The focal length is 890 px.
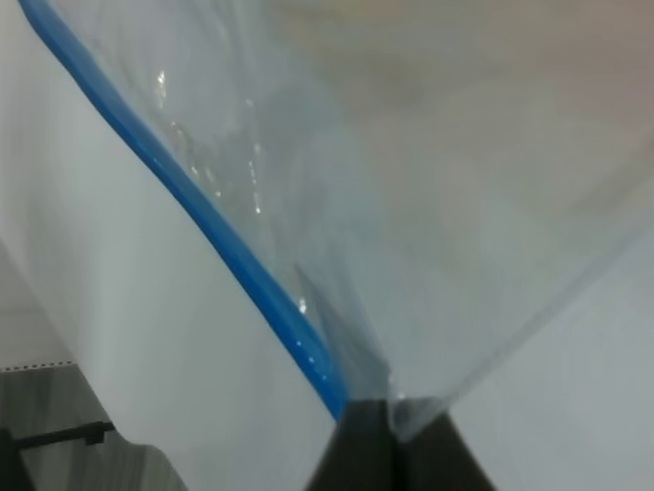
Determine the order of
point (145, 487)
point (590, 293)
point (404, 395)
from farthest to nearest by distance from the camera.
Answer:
point (145, 487)
point (404, 395)
point (590, 293)

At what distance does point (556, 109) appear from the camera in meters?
0.22

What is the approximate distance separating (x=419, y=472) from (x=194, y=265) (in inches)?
11.67

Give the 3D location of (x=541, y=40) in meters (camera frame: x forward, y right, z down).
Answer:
(0.225, 0.054, -0.052)

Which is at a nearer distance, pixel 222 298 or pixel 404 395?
pixel 404 395

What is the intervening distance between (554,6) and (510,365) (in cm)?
9.1

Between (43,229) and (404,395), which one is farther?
(43,229)

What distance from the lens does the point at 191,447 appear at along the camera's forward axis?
0.39 metres

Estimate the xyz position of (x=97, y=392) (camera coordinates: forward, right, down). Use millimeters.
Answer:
(486, -122, 78)

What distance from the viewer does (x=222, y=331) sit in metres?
0.36

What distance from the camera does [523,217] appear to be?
232 mm

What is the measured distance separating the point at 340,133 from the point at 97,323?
0.23m

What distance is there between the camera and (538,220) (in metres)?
0.23

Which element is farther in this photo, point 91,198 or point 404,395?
point 91,198

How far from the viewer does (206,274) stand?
0.37 meters

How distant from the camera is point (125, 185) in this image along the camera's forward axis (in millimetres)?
445

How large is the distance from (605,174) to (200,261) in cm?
21.0

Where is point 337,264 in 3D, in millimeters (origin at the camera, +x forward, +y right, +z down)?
(303, 4, 6)

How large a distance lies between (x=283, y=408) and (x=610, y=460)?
14.5 centimetres

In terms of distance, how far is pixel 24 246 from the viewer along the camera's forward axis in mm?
589

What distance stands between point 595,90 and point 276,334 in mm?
161

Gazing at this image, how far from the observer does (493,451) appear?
0.770ft

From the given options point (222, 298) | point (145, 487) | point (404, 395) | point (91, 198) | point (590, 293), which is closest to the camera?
point (590, 293)
